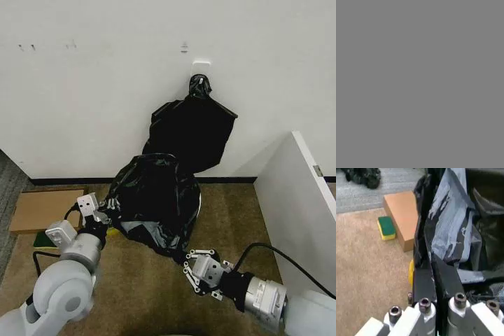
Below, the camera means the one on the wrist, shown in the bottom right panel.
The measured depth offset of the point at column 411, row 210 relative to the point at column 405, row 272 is 14.0 centimeters.
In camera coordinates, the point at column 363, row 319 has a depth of 49.2 centimeters.
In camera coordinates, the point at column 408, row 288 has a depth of 60.9 centimeters.
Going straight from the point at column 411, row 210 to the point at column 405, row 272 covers 27.0 centimeters.
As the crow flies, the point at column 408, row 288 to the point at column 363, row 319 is 19.7 centimeters.
